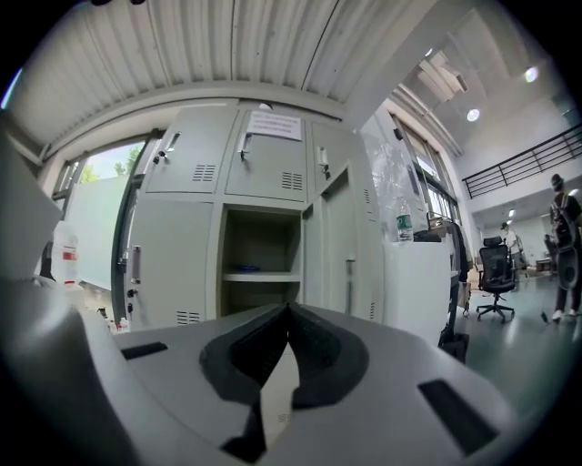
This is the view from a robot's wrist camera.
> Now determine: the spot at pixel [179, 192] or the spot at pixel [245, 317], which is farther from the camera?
The spot at pixel [179, 192], by depth.
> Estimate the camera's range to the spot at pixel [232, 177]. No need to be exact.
Somewhere near 40cm.
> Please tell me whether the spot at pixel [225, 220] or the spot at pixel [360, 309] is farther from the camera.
The spot at pixel [225, 220] is the more distant one.
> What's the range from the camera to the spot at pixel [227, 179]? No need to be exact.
It's 39cm away.
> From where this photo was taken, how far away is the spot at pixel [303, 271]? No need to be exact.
About 39cm.
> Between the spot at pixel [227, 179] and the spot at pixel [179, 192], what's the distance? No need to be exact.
Around 16cm.
